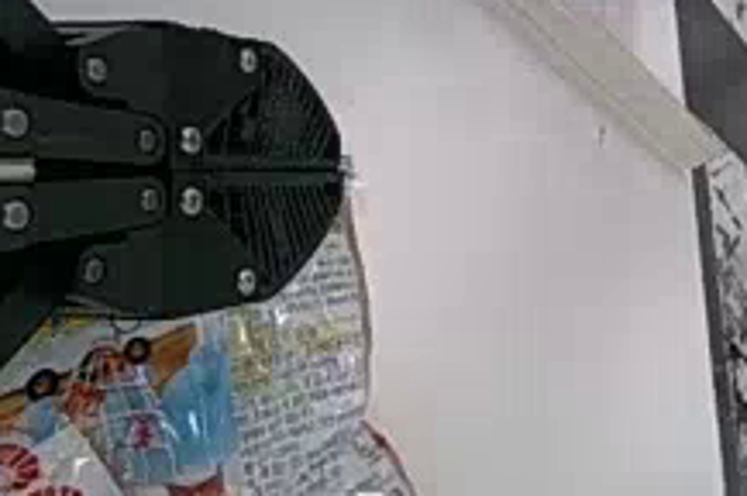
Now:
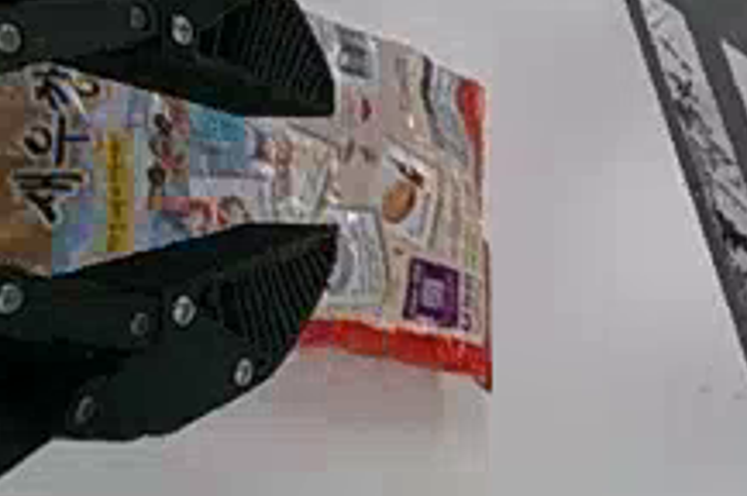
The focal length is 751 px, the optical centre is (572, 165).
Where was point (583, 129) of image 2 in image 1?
[610, 488]
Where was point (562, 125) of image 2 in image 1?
[582, 489]
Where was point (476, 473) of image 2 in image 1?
out of view
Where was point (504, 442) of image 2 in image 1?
out of view
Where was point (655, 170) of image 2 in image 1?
out of view
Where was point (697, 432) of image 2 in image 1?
out of view
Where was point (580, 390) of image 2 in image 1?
out of view
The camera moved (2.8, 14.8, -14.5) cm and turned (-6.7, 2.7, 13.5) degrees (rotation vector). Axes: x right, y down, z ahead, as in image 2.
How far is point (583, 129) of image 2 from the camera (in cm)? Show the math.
Same point in image 1: (610, 488)
Lens distortion: small
Corrected for the turn = (610, 488) rotated by (6.7, -2.7, -13.5) degrees = (635, 376)
Shift in y = 376 − 129 = 247 px
Pixels from centre = 376 − 165 = 211 px
Depth = (focal length × move down − pixels from centre × move ahead) ÷ shift = (751 × 14.8 − 211 × (-14.5)) ÷ 247 = (11114.8 − (-3059.5)) ÷ 247 = 14174.3 ÷ 247 = 57.4 cm
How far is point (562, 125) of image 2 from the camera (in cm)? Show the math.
Same point in image 1: (582, 489)
Lens distortion: small
Corrected for the turn = (582, 489) rotated by (6.7, -2.7, -13.5) degrees = (609, 383)
Shift in y = 383 − 125 = 258 px
Pixels from centre = 383 − 165 = 218 px
Depth = (focal length × move down − pixels from centre × move ahead) ÷ shift = (751 × 14.8 − 218 × (-14.5)) ÷ 258 = (11114.8 − (-3161)) ÷ 258 = 14275.8 ÷ 258 = 55.3 cm
